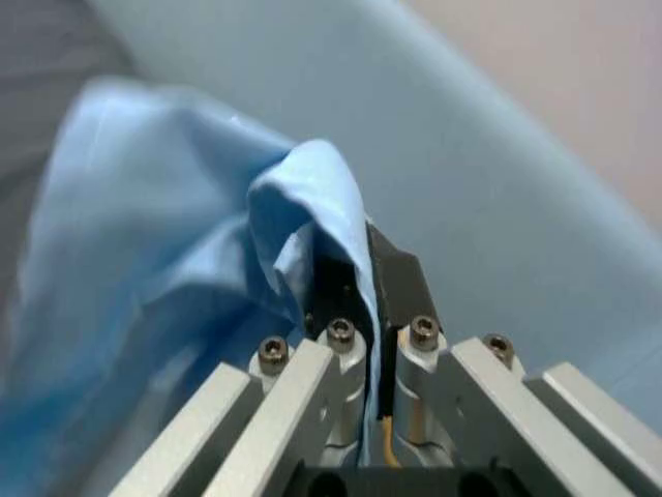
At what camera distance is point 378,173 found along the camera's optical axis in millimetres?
565

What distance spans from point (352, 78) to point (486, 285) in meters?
0.33

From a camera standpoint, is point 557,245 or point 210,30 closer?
point 557,245

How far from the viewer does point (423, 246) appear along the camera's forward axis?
54.8 centimetres

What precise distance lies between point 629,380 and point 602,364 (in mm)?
29

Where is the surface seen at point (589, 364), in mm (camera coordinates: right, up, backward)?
(365, -119, -464)

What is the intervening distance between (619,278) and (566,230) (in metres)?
0.08

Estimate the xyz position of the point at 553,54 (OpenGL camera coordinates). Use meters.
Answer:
(0.362, 0.236, -0.532)

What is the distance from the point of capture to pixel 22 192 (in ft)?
1.26

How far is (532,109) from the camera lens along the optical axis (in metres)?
0.56

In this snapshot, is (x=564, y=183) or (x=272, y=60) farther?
(x=272, y=60)

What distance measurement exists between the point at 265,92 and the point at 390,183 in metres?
0.28

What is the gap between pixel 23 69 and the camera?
1.691ft

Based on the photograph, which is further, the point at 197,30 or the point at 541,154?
the point at 197,30

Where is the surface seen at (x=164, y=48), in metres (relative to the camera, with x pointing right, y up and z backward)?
(-0.370, 0.345, -0.757)

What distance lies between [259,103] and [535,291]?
53.7cm

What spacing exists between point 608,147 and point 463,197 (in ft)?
0.79

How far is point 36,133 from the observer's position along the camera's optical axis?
45.0cm

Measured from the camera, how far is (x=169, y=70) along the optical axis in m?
0.76

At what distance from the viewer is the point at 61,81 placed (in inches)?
21.68

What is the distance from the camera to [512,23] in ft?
1.81
